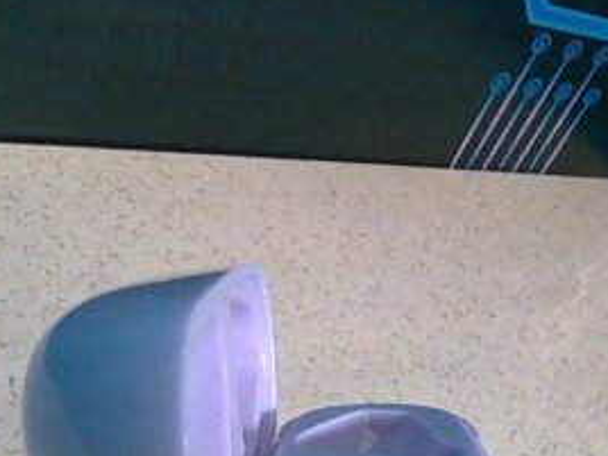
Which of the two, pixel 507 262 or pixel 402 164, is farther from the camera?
pixel 402 164

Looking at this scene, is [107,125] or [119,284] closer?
[119,284]

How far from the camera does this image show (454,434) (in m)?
0.078

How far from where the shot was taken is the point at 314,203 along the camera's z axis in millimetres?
624

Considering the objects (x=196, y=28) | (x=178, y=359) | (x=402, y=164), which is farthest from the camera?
(x=402, y=164)

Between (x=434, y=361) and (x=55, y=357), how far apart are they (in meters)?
0.492

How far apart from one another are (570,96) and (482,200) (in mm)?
120

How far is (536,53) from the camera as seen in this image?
684 mm

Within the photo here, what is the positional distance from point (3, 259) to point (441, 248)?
0.308 metres

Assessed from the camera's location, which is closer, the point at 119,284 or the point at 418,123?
the point at 119,284

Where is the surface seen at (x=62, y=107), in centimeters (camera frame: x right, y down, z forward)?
(-14.6, -7.3, 55.2)

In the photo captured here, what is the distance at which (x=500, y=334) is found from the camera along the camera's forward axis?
58.9cm

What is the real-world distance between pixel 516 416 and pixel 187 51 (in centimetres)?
30.4

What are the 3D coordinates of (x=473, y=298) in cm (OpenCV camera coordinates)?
(11.9, 4.9, 61.0)

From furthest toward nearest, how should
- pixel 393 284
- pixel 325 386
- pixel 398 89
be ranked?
pixel 398 89
pixel 393 284
pixel 325 386

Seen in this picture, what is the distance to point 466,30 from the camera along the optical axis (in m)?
0.638

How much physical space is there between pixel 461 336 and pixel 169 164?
0.732 feet

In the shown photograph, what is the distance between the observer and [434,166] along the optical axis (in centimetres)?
72.9

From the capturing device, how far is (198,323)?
0.066 meters

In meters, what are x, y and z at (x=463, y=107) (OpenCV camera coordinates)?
(0.127, -0.095, 0.696)

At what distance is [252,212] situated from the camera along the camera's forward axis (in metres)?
0.586

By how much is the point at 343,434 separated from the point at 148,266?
0.440m

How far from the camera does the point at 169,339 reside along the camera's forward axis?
63 mm
